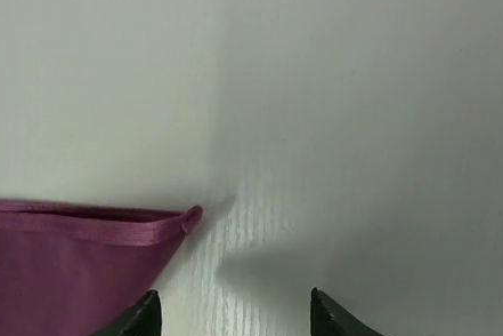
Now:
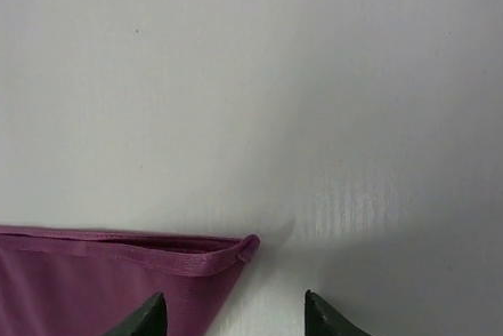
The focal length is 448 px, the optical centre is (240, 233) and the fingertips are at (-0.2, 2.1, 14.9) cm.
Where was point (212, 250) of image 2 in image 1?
[155, 219]
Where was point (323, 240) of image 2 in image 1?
[264, 214]
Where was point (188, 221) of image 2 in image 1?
[114, 192]
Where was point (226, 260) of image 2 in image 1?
[170, 229]
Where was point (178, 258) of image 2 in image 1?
[119, 228]
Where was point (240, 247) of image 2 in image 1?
[185, 217]
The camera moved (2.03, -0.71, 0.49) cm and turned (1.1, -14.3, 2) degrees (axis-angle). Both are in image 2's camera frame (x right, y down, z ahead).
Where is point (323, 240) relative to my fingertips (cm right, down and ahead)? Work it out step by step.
Match in image 1: (264, 214)
Lens distortion: small
Without the rotation = (264, 214) rotated by (-1.1, 14.3, -2) degrees = (379, 219)
Disparity in x = 379 - 323 = 56 px
Pixels from centre = 379 - 240 = 139 px
Depth = (focal length × move right - pixels from centre × move ahead) / disparity = (448 × 2.03 - 139 × 0.49) / 56 = (909.44 - 68.11) / 56 = 841.33 / 56 = 15.0 cm
Right of the camera = (x - centre x) × depth / focal length = (323 - 240) × 15.0 / 448 = 2.8 cm
Down from the camera = (y - centre y) × depth / focal length = (240 - 233) × 15.0 / 448 = 0.2 cm
Offset = (right, down, depth) - fingertips = (2.8, 0.2, 15.0) - (-0.2, 2.1, 14.9) = (3.0, -1.9, 0.1) cm
Is that point where the fingertips would close? maybe
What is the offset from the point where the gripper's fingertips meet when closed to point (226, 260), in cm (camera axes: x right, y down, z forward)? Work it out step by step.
Match in image 1: (170, 229)
Lens distortion: small
Without the rotation = (170, 229) rotated by (-1.1, 14.3, -2) degrees = (283, 238)
Disparity in x = 283 - 226 = 57 px
Pixels from centre = 283 - 240 = 43 px
Depth = (focal length × move right - pixels from centre × move ahead) / disparity = (448 × 2.03 - 43 × 0.49) / 57 = (909.44 - 21.07) / 57 = 888.37 / 57 = 15.6 cm
Right of the camera = (x - centre x) × depth / focal length = (226 - 240) × 15.6 / 448 = -0.5 cm
Down from the camera = (y - centre y) × depth / focal length = (260 - 233) × 15.6 / 448 = 0.9 cm
Offset = (right, down, depth) - fingertips = (-0.5, 0.9, 15.6) - (-0.2, 2.1, 14.9) = (-0.3, -1.2, 0.7) cm
Is that point where the fingertips would close? maybe
